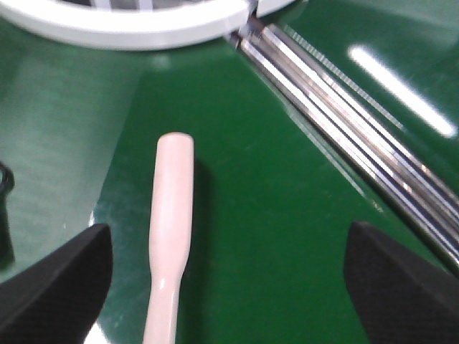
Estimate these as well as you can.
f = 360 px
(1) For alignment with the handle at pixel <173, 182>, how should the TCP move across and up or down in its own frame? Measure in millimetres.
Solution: left by 53 / down by 73
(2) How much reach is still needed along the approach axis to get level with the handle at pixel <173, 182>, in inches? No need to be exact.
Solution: 8
